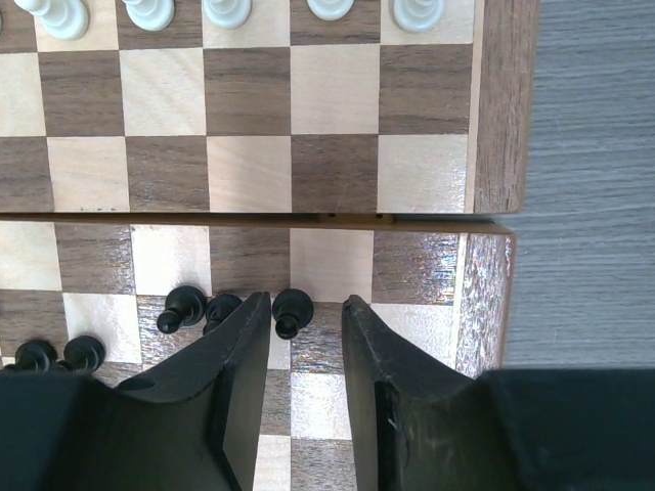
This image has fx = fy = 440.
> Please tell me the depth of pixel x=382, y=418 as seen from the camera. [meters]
about 0.063 m
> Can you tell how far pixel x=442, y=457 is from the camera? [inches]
about 1.8 in
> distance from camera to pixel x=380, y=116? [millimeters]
about 154 mm
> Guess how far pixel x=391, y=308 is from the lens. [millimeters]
about 168 mm
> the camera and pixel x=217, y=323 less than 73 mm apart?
nope
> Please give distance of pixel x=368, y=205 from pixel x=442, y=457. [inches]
about 4.7 in
